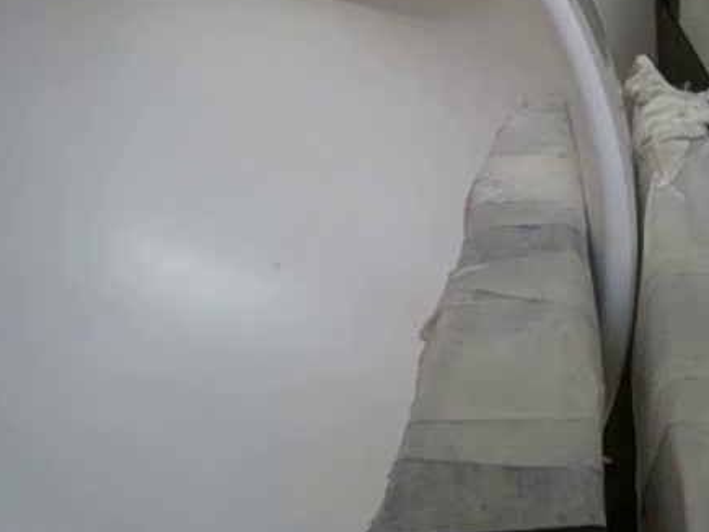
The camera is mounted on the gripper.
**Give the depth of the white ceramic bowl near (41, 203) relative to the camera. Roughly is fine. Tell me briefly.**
Estimated at 16 centimeters.

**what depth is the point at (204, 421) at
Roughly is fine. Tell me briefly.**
About 16 centimeters from the camera.

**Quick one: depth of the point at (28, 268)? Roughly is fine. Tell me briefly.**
Looks like 16 centimeters.

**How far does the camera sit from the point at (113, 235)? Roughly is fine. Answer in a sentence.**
The depth is 16 centimeters.

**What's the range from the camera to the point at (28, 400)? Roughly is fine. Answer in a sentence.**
It's 16 centimeters away.

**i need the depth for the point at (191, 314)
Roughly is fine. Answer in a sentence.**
The point at (191, 314) sits about 16 centimeters away.

